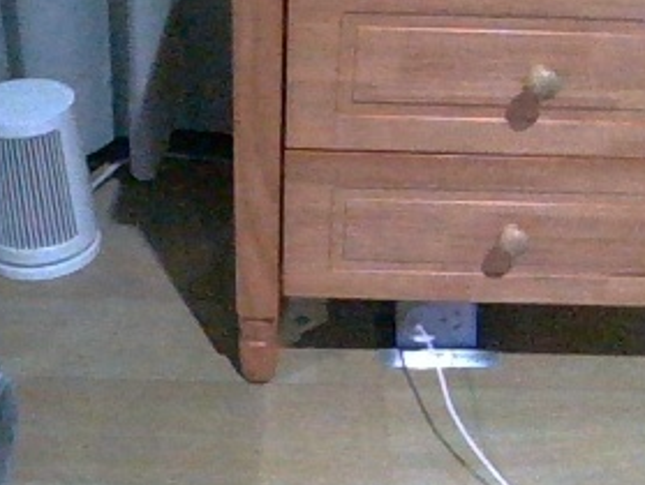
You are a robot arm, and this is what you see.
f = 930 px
**How far is the small white heater @ (35, 178) from me, looking through this camera, in cm? Just the number.**
91.6

**How far is the nightstand @ (555, 86) from me, looking through this camera, in cm? Just the number.**
68.4

**The small white heater @ (35, 178) from the nightstand @ (555, 86), distance, in cm? Just the number.**
51.8

**The spot at (629, 137) — depth, in cm? Just the number.**
71.6

**Now find how far the spot at (629, 137) is from the spot at (604, 292). Measure in cm. Just the number.**
14.5

**depth of the spot at (604, 292)
Measure in cm. Just the number.**
79.1

**Find which of the spot at (144, 58) and the spot at (553, 197) lies farther from the camera.**
spot at (144, 58)

**Pick the farther one: the spot at (26, 75) or the spot at (542, 239).**
spot at (26, 75)

